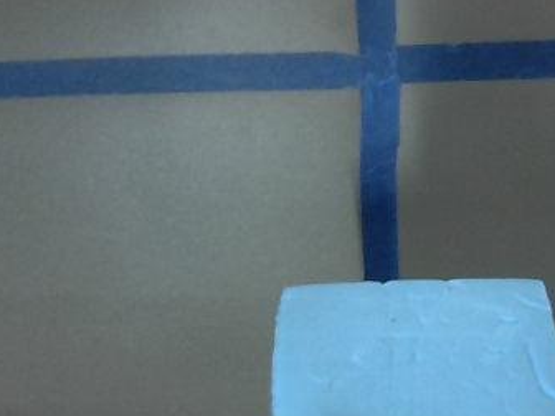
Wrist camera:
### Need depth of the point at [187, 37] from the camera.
19.9 centimetres

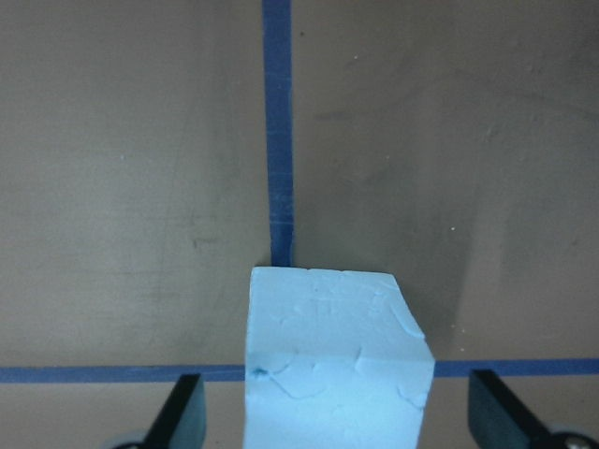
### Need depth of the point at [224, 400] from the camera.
21.3 centimetres

